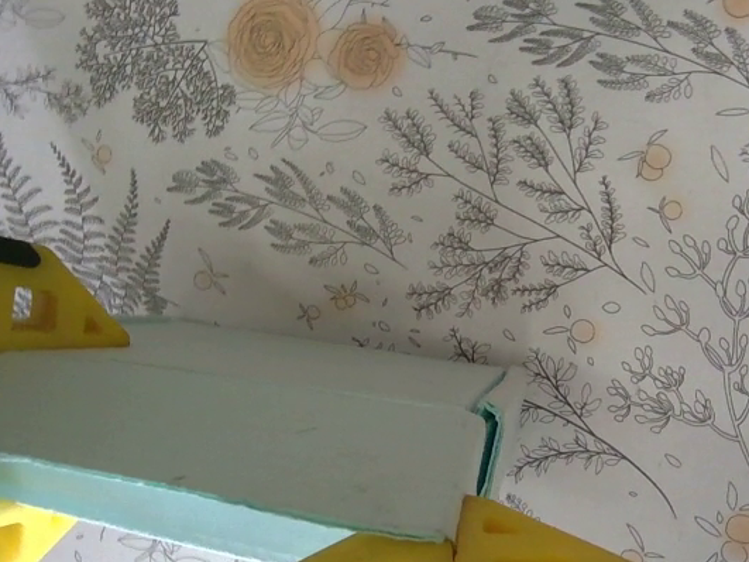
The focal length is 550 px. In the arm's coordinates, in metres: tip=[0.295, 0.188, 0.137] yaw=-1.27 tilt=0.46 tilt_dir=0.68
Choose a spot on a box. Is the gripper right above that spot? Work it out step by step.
Box: at (246, 432)
Spot straight below the gripper: (506, 409)
Offset right in the picture ≈ -0.037 m
Offset up in the picture ≈ 0.016 m, after correcting for the viewing angle (in raw pixels, the point is below the landing spot)
Picture right, in the arm's axes = (cos(yaw), sin(yaw)) = (cos(-1.27), sin(-1.27)) = (0.296, -0.955)
Picture up, in the arm's axes = (-sin(yaw), cos(yaw)) = (0.955, 0.296)
Move = offset right × picture right + offset up × picture up = -0.037 × (0.296, -0.955) + 0.016 × (0.955, 0.296) = (0.004, 0.040) m
New position = tip + move = (0.295, 0.188) + (0.004, 0.040) = (0.299, 0.228) m
Length of the move = √(0.004² + 0.040²) = 0.040 m
Lined up (within 0.02 m)? 0.040 ≥ 0.02, so no
